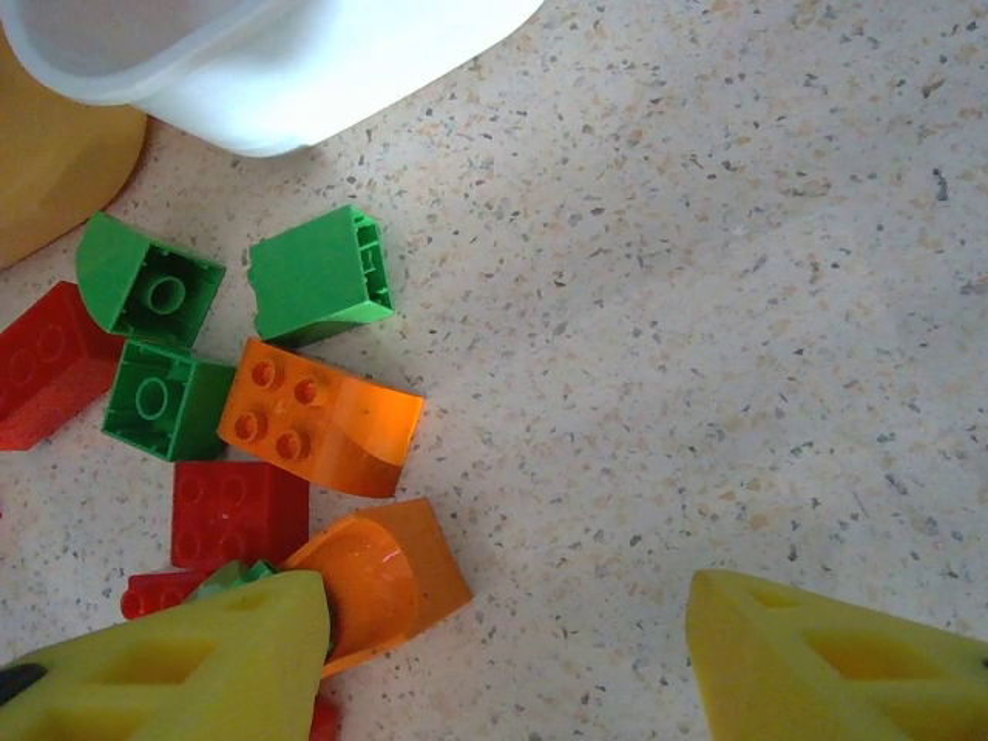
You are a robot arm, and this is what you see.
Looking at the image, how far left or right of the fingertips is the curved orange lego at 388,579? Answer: 28 mm to the left
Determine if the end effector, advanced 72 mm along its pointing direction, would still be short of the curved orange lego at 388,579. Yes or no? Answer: No
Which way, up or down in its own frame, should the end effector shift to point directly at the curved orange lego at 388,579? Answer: Down
